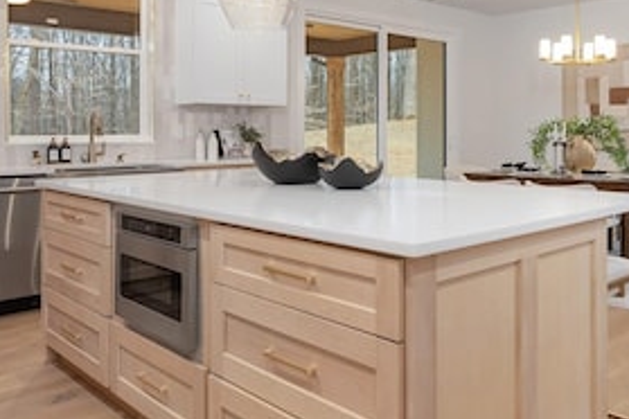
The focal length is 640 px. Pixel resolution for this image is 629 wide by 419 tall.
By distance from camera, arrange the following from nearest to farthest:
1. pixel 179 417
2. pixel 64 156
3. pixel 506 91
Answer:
1. pixel 179 417
2. pixel 64 156
3. pixel 506 91

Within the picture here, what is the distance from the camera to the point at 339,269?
152 cm

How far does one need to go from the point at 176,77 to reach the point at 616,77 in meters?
4.52

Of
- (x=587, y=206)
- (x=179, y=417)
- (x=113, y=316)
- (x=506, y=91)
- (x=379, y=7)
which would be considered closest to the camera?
(x=587, y=206)

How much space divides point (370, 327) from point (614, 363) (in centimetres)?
199

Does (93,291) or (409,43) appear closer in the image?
(93,291)

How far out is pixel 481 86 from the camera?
7703mm

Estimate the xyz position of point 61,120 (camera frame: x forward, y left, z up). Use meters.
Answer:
(4.99, 1.75, 0.67)

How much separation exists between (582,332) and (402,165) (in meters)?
5.38

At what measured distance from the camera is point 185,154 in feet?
18.0

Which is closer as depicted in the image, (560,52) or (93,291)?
(93,291)

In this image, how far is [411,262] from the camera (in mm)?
1358

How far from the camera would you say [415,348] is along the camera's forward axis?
1383 millimetres

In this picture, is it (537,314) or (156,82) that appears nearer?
(537,314)

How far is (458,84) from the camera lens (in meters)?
7.45

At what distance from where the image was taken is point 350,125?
671 centimetres

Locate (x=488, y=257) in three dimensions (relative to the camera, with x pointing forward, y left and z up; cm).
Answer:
(151, -42, -11)

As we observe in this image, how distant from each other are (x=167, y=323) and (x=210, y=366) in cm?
28

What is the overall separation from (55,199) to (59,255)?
10.0 inches

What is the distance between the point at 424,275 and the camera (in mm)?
1367

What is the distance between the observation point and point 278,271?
5.65ft

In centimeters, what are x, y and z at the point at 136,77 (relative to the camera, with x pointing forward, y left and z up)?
(525, 133, 104)

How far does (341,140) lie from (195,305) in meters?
4.73
